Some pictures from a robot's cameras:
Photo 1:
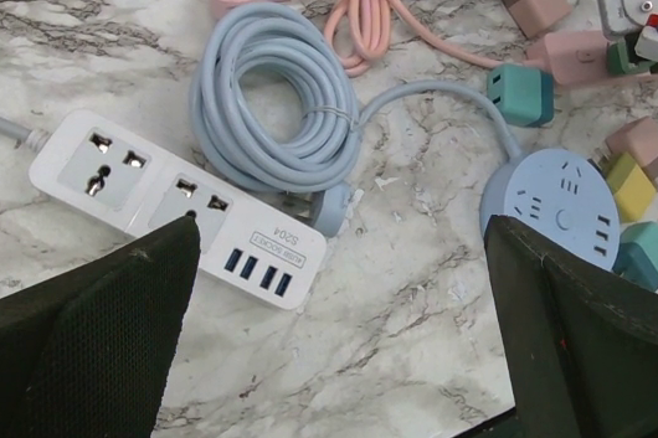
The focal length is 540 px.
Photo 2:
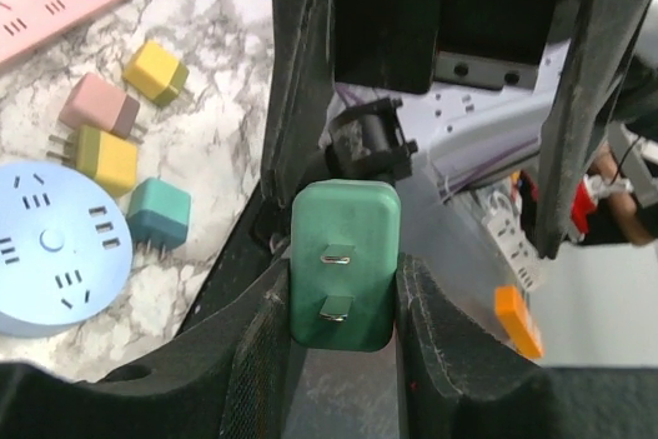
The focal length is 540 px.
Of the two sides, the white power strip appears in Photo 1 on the left.
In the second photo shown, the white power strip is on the right.
